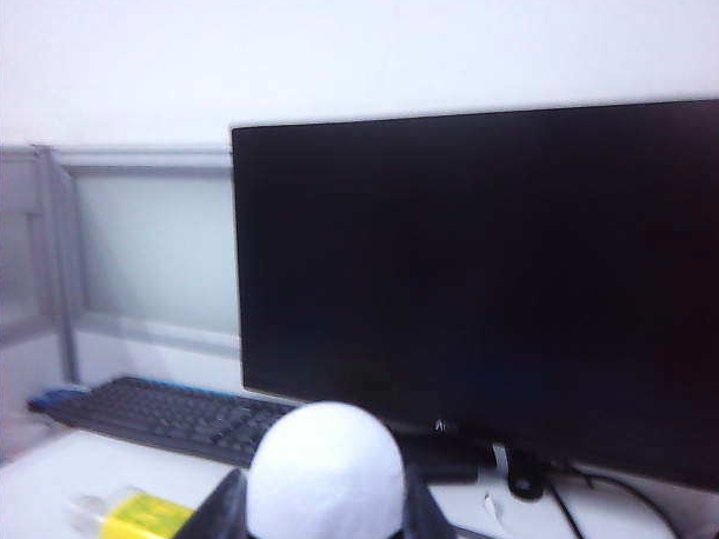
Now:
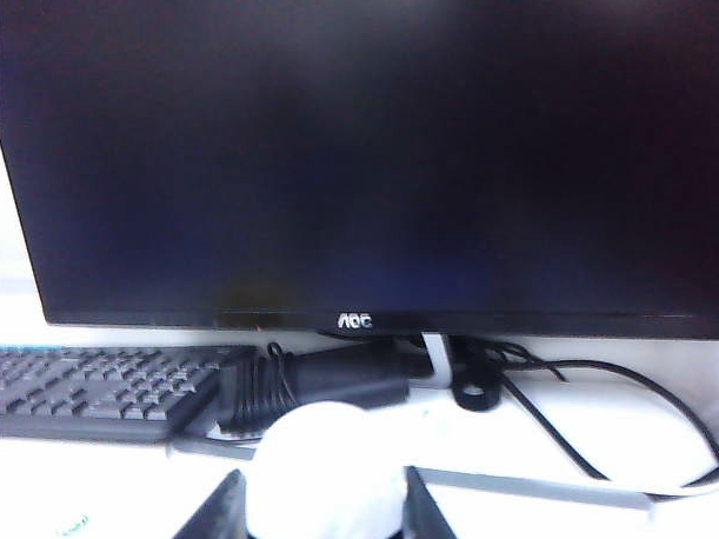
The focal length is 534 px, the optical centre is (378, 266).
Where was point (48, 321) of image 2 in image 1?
[244, 386]
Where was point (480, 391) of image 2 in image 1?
[528, 485]
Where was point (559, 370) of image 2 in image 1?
[591, 481]
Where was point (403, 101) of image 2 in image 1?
[493, 303]
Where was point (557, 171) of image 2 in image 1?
[586, 362]
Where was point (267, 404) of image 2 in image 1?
hidden
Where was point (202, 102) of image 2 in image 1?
[370, 279]
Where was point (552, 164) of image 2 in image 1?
[583, 358]
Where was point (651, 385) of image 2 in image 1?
[652, 506]
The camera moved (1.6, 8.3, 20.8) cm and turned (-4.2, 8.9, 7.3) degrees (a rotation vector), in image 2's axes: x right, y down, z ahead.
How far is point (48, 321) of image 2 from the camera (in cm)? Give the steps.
In image 1: (244, 386)
Lens distortion: small
Without the rotation = (244, 386) rotated by (4.2, -8.9, -7.3) degrees = (169, 372)
Parallax in x = 169 - 48 = 121 px
Pixels from centre = 169 - 378 = -209 px
Depth = (focal length · move right - pixels from centre · move ahead) / parallax = (534 · 1.6 - (-209) · 20.8) / 121 = (854.4 - (-4347.2)) / 121 = 5201.6 / 121 = 43.0 cm
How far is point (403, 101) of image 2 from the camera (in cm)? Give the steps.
In image 1: (493, 303)
Lens distortion: small
Without the rotation = (493, 303) rotated by (4.2, -8.9, -7.3) degrees = (410, 254)
Parallax in y = 254 - 101 = 153 px
Pixels from centre = 254 - 266 = -12 px
Depth = (focal length · move down - pixels from centre · move ahead) / parallax = (534 · 8.3 - (-12) · 20.8) / 153 = (4432.2 - (-249.6)) / 153 = 4681.8 / 153 = 30.6 cm
